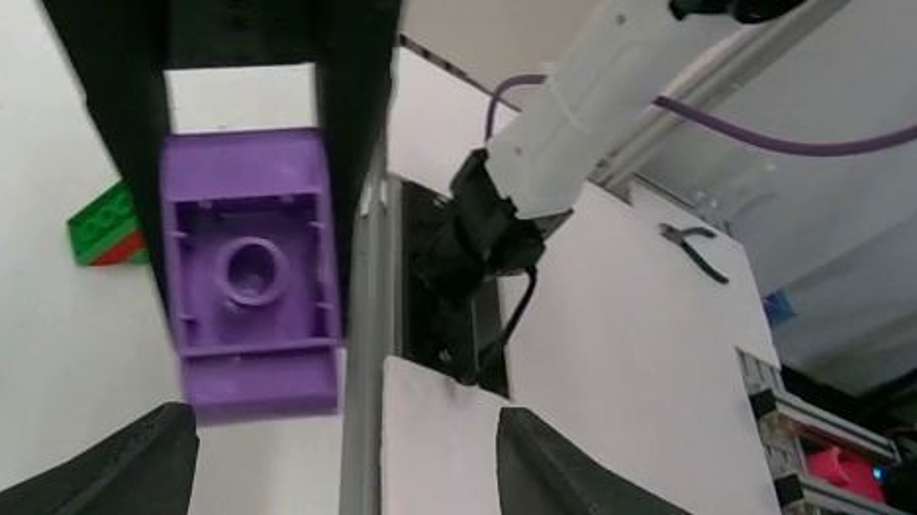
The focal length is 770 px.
If a box is put right beside the green lego at x=102, y=230 on its right-hand side in the picture, is it horizontally closer to the purple lego at x=247, y=206 than the green lego at x=102, y=230 is?
=> Yes.
Someone behind the camera has a finger on the green lego at x=102, y=230. Should I tell them to slide it right or left to reach the purple lego at x=247, y=206?
=> Right.
